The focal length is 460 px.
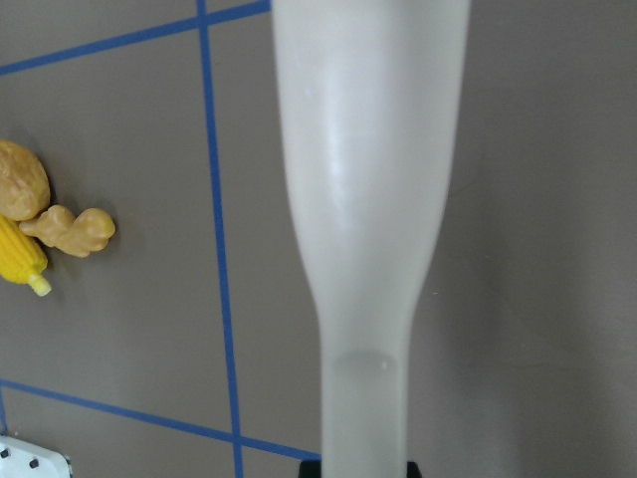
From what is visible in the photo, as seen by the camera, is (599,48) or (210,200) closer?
(599,48)

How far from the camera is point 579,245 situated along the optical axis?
30.8 cm

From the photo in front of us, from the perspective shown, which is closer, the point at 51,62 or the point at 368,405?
the point at 368,405

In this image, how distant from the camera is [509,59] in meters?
0.309

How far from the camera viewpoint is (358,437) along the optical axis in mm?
136

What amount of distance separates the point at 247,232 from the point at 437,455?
247mm

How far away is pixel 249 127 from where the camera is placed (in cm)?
40.1

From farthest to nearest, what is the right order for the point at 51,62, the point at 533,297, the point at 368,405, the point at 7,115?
the point at 7,115, the point at 51,62, the point at 533,297, the point at 368,405

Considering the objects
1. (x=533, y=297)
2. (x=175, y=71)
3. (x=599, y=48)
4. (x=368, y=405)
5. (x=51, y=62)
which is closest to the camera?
(x=368, y=405)

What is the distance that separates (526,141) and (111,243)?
411 millimetres

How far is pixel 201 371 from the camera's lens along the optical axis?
46.6 cm

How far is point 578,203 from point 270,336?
0.895 feet

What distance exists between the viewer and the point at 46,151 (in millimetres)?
514

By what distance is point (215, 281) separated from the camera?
0.441 metres

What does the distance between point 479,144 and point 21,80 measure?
1.634ft

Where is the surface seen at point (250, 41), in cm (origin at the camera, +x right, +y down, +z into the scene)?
(-5.8, -16.5, 38.8)

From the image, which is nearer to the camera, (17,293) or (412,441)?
(412,441)

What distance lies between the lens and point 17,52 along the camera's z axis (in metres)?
0.511

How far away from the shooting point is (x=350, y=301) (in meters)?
0.147

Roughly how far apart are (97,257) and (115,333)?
8.6cm

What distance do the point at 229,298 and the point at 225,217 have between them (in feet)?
0.253

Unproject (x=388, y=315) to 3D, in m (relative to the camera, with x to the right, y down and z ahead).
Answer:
(0.022, 0.025, 0.148)

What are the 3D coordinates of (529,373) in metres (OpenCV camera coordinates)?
(0.152, 0.099, 0.334)
